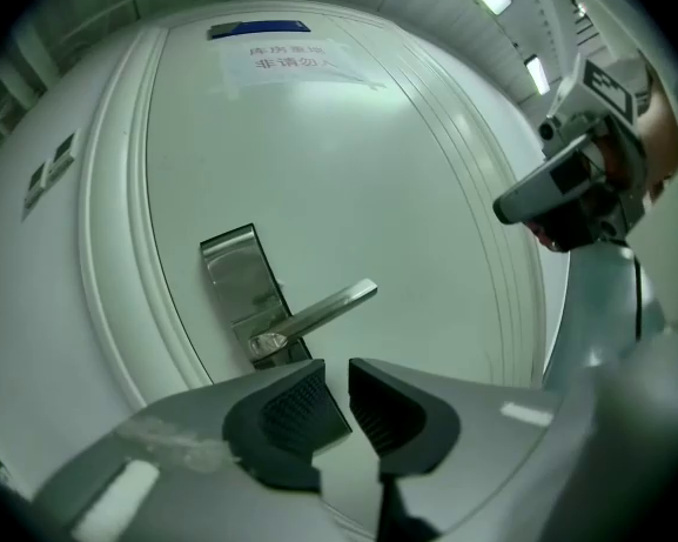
Q: Estimate the real-world distance between the plate @ (235,279) and the point at (343,132). I need it in inches. Format: JSON
A: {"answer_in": 10.9}
Q: Estimate the real-world distance between the point at (347,347) and the point at (188,276). I need it in inches. Format: JSON
A: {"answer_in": 8.5}
Q: Estimate the real-world distance between the point at (168,287) and the point at (303,174). I need it in inches. Format: JSON
A: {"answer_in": 8.8}
Q: Estimate the real-world distance between the point at (343,396) and the point at (277,323). I need it in inches. Format: JSON
A: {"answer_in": 5.7}
Q: Ranking the point at (303,174) and the point at (188,276) by distance from the camera, which comes out farther? Format: JSON
A: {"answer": "point at (303,174)"}
Q: What's the camera depth reading for the plate @ (235,279)? I need it in inches. Format: JSON
A: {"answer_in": 7.0}
Q: Given the point at (343,132) and the point at (168,287), return the one closer to the camera. Format: JSON
A: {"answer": "point at (168,287)"}
Q: In this picture, how far from the camera is the point at (277,323)? I need it in inches. Format: JSON
A: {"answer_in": 7.4}
